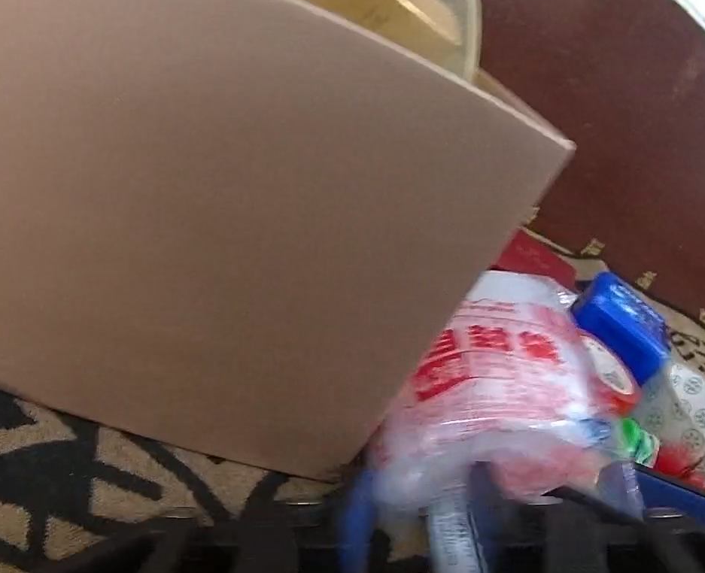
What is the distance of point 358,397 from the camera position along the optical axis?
0.146m

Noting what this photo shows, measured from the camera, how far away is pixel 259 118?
10.0 centimetres

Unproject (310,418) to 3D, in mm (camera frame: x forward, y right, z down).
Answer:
(150, -12, 35)

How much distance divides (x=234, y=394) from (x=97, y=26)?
0.309 feet

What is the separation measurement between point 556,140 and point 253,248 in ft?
0.218

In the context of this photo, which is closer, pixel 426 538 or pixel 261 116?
pixel 261 116

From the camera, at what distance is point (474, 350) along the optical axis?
175 millimetres

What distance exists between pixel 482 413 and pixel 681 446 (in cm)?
15.8

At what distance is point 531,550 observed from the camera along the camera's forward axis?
0.287ft

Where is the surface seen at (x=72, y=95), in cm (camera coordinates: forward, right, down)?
(9.2, -5.3, -3.7)

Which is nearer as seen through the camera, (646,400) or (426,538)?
(426,538)

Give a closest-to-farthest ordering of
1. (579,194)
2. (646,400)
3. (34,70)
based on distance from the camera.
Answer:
(34,70)
(646,400)
(579,194)

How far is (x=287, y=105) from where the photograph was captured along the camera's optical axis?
3.90 inches

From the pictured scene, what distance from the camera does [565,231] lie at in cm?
44.1

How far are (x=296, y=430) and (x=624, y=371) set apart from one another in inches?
6.67

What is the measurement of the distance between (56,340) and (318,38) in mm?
94

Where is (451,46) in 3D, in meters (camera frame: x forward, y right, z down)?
(0.163, 0.029, -0.076)

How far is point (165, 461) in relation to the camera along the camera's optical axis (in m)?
0.146

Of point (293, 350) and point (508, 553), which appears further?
point (293, 350)

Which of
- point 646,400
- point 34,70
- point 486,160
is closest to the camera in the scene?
point 34,70

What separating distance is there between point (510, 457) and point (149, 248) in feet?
0.360

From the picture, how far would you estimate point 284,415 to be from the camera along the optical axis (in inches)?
5.80

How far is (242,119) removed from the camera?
100 millimetres
